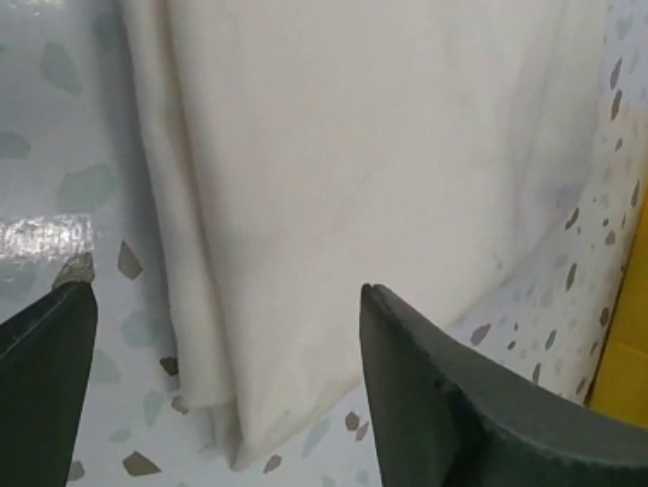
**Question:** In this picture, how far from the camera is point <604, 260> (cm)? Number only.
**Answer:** 51.8

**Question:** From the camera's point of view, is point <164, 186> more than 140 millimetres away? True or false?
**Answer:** true

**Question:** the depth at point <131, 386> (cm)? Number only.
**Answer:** 22.2

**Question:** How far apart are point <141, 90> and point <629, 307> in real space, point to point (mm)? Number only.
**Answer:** 485

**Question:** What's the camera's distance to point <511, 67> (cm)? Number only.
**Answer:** 29.3

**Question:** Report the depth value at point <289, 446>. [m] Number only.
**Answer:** 0.297

